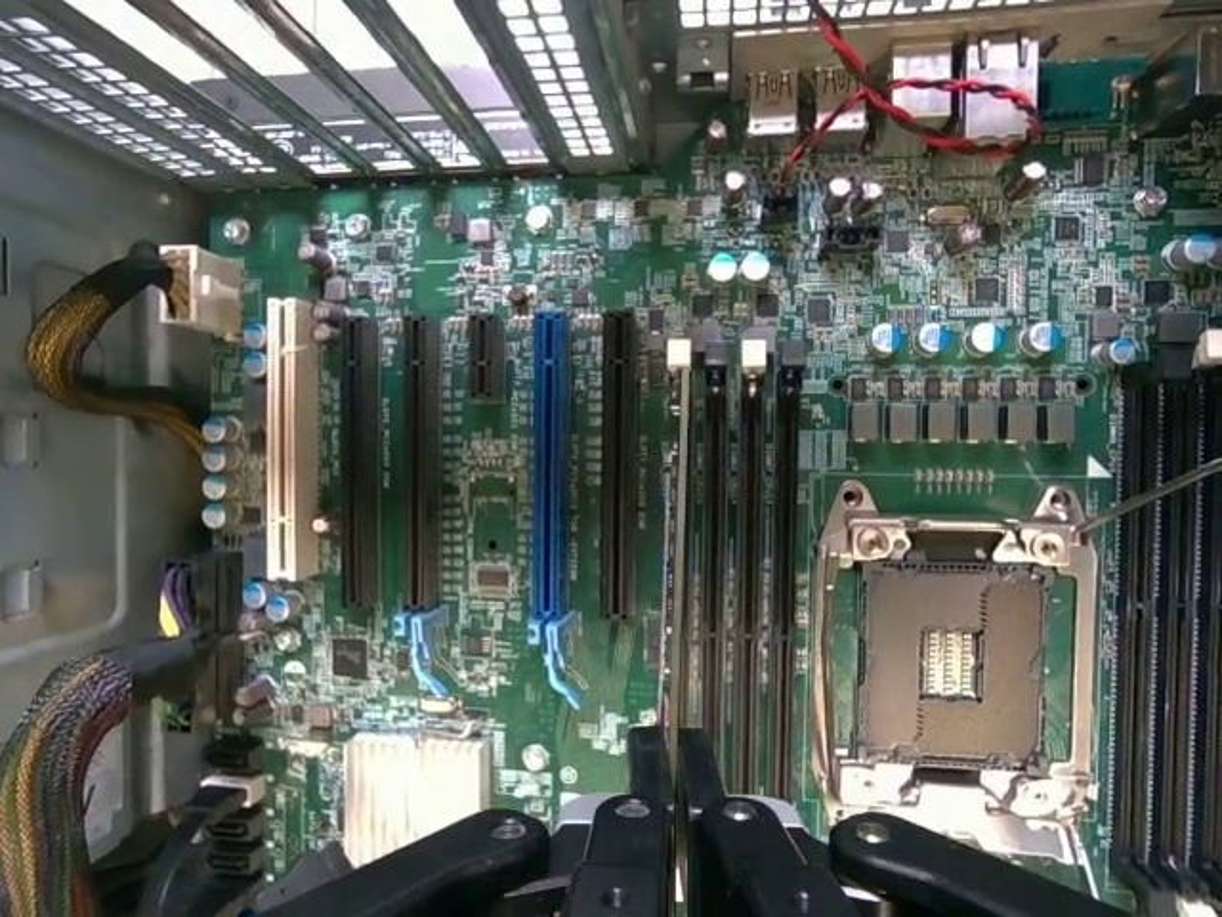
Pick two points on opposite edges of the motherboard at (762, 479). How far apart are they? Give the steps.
True size ≈ 27.8 cm
Edges: (208, 476), (1153, 482)
Apparent size = √((1153 − 208)² + (482 − 476)²) = 945 px
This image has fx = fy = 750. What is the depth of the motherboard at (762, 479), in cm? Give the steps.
Distance from the camera = focal length × true size ÷ apparent size = 750 × 27.8 ÷ 945 = 22.1 cm
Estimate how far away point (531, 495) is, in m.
0.232
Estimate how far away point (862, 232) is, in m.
0.208
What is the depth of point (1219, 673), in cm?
20.2
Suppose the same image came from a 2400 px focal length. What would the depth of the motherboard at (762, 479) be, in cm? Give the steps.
Distance from the camera = focal length × true size ÷ apparent size = 2400 × 27.8 ÷ 945 = 70.6 cm
